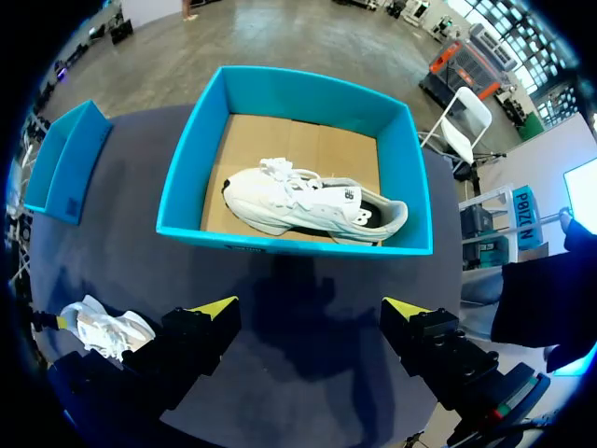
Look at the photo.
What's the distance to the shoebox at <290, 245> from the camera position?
Looks like 8.2 in.
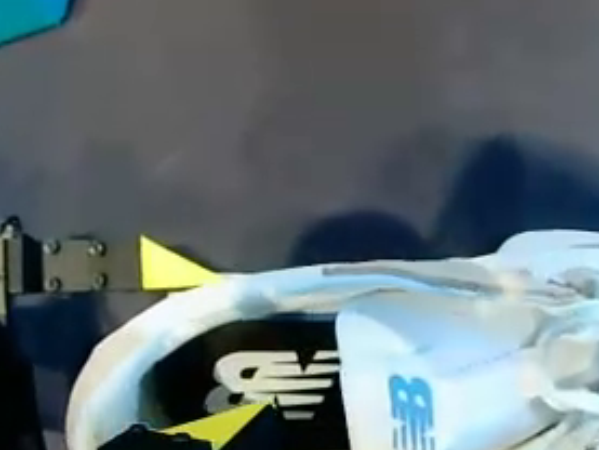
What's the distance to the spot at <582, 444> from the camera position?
Looks like 4.5 in.
